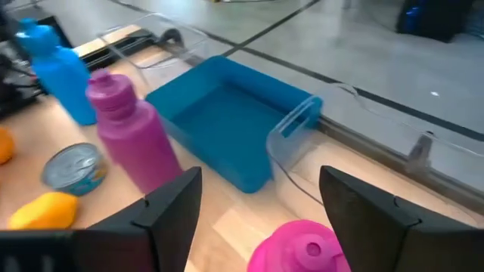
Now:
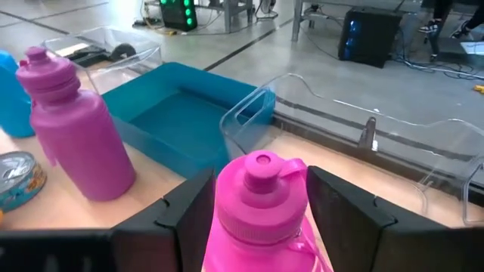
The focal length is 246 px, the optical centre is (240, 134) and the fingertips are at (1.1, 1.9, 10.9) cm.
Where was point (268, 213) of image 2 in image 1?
out of view
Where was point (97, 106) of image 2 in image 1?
[152, 118]
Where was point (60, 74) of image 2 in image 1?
[122, 96]
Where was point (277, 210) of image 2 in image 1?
out of view
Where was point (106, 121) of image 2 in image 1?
[158, 129]
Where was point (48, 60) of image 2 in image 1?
[112, 81]
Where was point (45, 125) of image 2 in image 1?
[111, 137]
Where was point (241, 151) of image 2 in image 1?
[282, 171]
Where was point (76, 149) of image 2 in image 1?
[134, 156]
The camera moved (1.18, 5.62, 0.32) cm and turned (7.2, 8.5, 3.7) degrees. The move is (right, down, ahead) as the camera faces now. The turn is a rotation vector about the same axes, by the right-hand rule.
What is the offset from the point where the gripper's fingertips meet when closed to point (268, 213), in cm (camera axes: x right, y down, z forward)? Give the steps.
Same point in image 1: out of view, so can't triangulate
Depth ≈ 11.2 cm
Right of the camera = (x − centre x) × depth ÷ focal length = (268 − 240) × 11.2 ÷ 246 = 1.3 cm
Down from the camera = (y − centre y) × depth ÷ focal length = (213 − 134) × 11.2 ÷ 246 = 3.6 cm
From the fingertips = (right, down, depth) − fingertips = (1.3, 3.6, 11.2) − (1.1, 1.9, 10.9) = (0.2, 1.7, 0.3) cm
Between the fingers? maybe
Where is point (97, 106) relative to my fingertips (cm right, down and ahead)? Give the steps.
Same point in image 1: (152, 118)
Lens distortion: small
Corrected for the turn = (152, 118) rotated by (-7.2, -8.5, -3.7) degrees = (108, 156)
Shift in y = 156 − 106 = 50 px
Pixels from centre = 156 − 134 = 22 px
Depth = (focal length × move down − pixels from centre × move ahead) ÷ shift = (246 × 5.62 − 22 × 0.32) ÷ 50 = (1382.52 − 7.04) ÷ 50 = 1375.48 ÷ 50 = 27.5 cm
Right of the camera ≈ -16.2 cm
Down from the camera ≈ -3.1 cm
From the fingertips = (right, down, depth) − fingertips = (-16.2, -3.1, 27.5) − (1.1, 1.9, 10.9) = (-17.3, -5.0, 16.6) cm
Between the fingers? no
